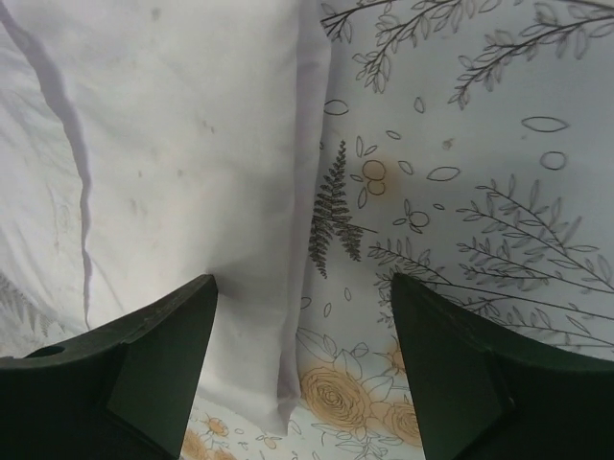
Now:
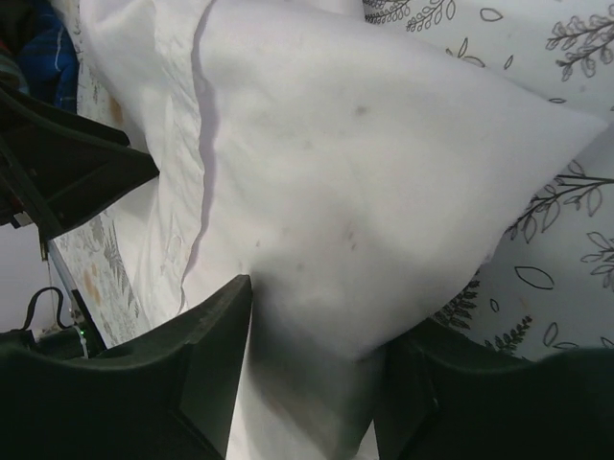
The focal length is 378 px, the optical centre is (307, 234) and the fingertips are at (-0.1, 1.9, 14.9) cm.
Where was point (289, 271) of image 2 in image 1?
[173, 181]
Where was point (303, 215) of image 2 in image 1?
[163, 128]
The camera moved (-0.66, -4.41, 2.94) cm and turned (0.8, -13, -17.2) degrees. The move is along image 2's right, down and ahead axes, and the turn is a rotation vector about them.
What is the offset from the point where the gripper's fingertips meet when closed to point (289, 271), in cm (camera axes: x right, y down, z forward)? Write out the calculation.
Match in image 1: (173, 181)
Lens distortion: small
Without the rotation = (173, 181) rotated by (-0.8, 13, 17.2) degrees = (282, 166)
Parallax in y = 166 - 271 = -105 px
Pixels from centre = 166 - 234 = -68 px
Depth = (focal length × move down - pixels from centre × move ahead) / parallax = (378 × (-4.41) - (-68) × 2.94) / (-105) = (-1666.98 - (-199.92)) / (-105) = -1467.06 / (-105) = 14.0 cm
Right of the camera = (x - centre x) × depth / focal length = (289 - 307) × 14.0 / 378 = -0.7 cm
Down from the camera = (y - centre y) × depth / focal length = (271 - 234) × 14.0 / 378 = 1.4 cm
From the fingertips = (right, down, depth) - fingertips = (-0.7, 1.4, 14.0) - (-0.1, 1.9, 14.9) = (-0.6, -0.5, -0.9) cm
Would closing now pinch that exact spot? maybe
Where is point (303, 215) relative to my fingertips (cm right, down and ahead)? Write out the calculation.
Match in image 1: (163, 128)
Lens distortion: small
Without the rotation = (163, 128) rotated by (-0.8, 13, 17.2) degrees = (288, 115)
Parallax in y = 115 - 215 = -100 px
Pixels from centre = 115 - 234 = -119 px
Depth = (focal length × move down - pixels from centre × move ahead) / parallax = (378 × (-4.41) - (-119) × 2.94) / (-100) = (-1666.98 - (-349.86)) / (-100) = -1317.12 / (-100) = 13.2 cm
Right of the camera = (x - centre x) × depth / focal length = (303 - 307) × 13.2 / 378 = -0.1 cm
Down from the camera = (y - centre y) × depth / focal length = (215 - 234) × 13.2 / 378 = -0.7 cm
From the fingertips = (right, down, depth) - fingertips = (-0.1, -0.7, 13.2) - (-0.1, 1.9, 14.9) = (0.0, -2.6, -1.7) cm
Would closing now pinch that exact spot? no
